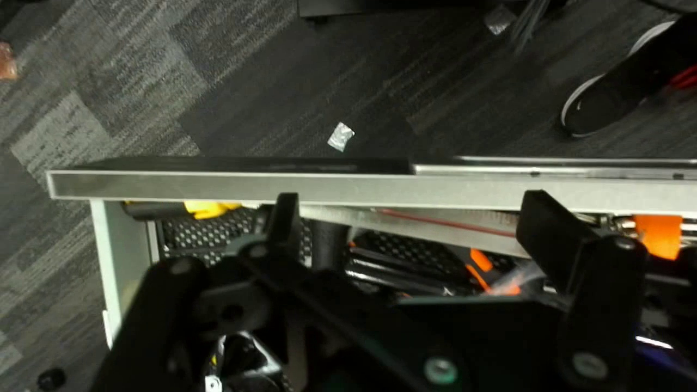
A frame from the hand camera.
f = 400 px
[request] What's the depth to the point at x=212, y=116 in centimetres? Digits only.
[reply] 122
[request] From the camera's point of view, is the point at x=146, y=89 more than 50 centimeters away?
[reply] Yes
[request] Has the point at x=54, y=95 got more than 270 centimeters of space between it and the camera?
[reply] No
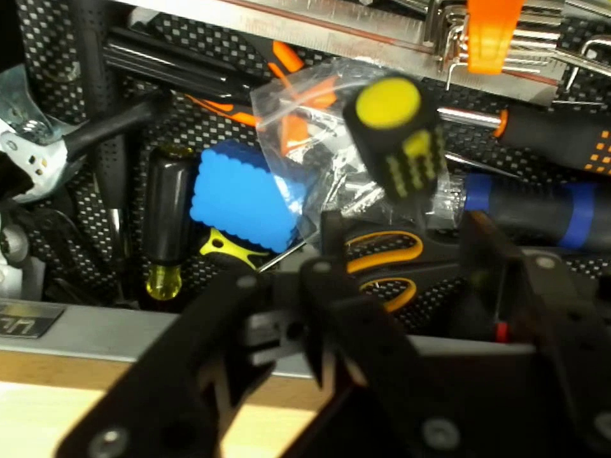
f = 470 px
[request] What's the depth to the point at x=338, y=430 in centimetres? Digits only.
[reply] 8
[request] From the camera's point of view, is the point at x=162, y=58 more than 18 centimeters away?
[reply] Yes
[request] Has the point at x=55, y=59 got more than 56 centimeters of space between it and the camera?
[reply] No
